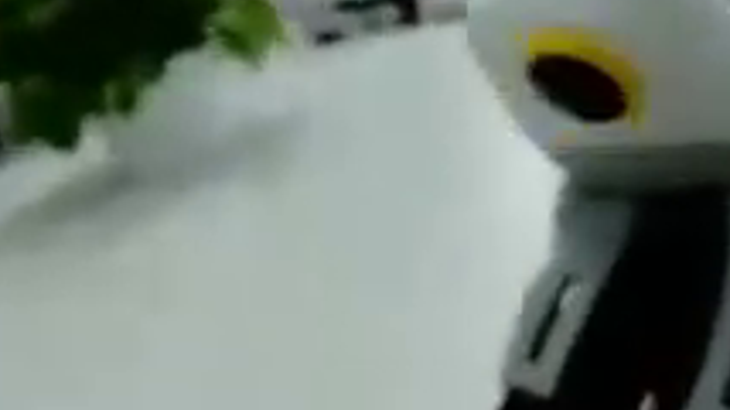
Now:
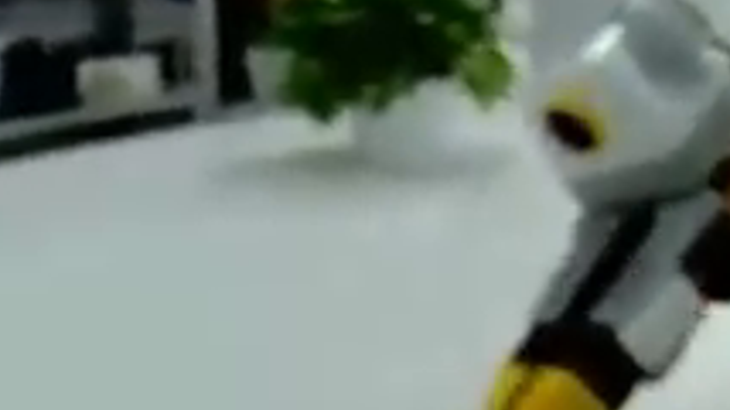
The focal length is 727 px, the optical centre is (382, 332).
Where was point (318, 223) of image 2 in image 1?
[93, 290]
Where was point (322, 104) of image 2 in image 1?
[62, 127]
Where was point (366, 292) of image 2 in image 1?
[186, 392]
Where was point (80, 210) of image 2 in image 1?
out of view
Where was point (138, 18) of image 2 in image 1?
out of view
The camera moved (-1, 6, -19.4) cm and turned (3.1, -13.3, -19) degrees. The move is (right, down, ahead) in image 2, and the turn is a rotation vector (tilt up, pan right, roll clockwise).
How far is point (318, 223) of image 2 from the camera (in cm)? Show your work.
In image 1: (93, 290)
Lens distortion: too large to triangulate
Estimated depth ≈ 72.6 cm
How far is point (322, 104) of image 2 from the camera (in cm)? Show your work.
In image 1: (62, 127)
Lens distortion: too large to triangulate
Estimated depth ≈ 94.0 cm
